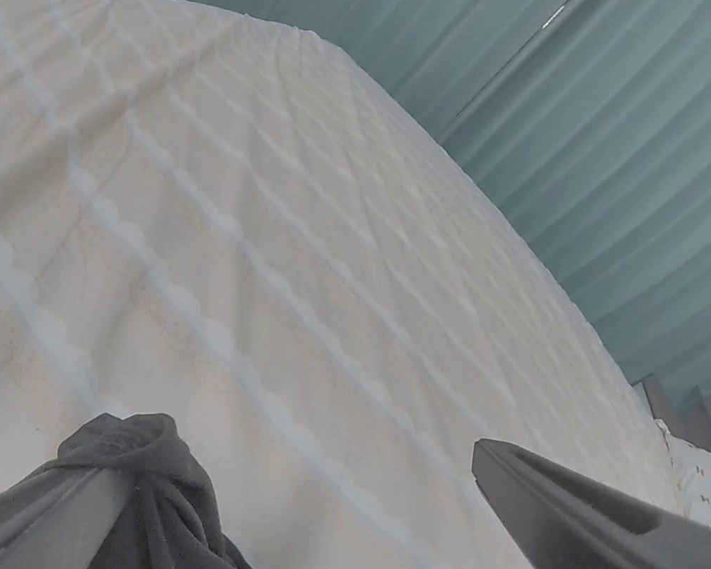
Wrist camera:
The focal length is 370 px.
**What's the camera depth reading for the point at column 535, row 23? Report lengths in cm. Reply in plain English.**
Estimated at 100.3 cm.

**Please verify whether the lens is less than 50 cm from the point at column 417, row 60.**
no

**Along the viewing direction, how far away is the point at column 351, row 320? Report lengths in cm. Reply in plain English.**
Roughly 30.3 cm.

**From the camera's point of view, is the point at column 577, row 127 more than 57 cm away?**
yes

**What's the depth to the point at column 383, row 444? Report lengths in cm. Reply in plain English.**
The point at column 383, row 444 sits about 25.0 cm away.

**which one is more distant the point at column 120, row 175 or the point at column 332, row 107
Reply in plain English.**
The point at column 332, row 107 is further.

